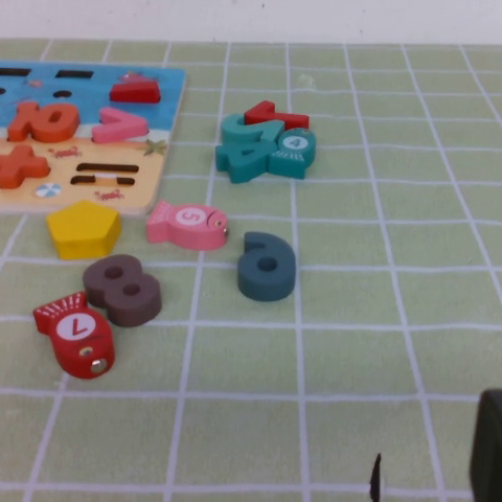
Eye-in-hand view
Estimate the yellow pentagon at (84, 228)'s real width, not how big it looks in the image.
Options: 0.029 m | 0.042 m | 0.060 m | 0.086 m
0.042 m
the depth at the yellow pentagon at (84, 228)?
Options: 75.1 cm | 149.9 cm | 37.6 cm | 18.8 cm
37.6 cm
